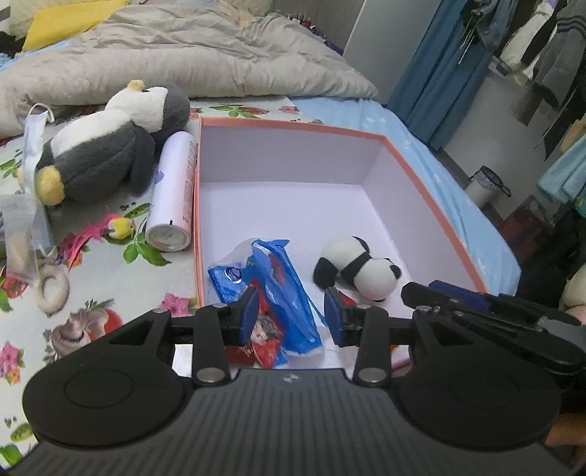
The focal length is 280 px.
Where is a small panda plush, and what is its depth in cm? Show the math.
Pixel: (347, 258)
Endpoints: (319, 258), (400, 276)
Apparent size = sqrt((400 - 319)^2 + (276 - 258)^2) = 83 px
Physical size: about 10.5 cm
Depth = focal length * physical size / apparent size = 280 * 10.5 / 83 = 35.4 cm
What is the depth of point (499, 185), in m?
1.575
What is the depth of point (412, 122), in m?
2.060
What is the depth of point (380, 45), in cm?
163.2
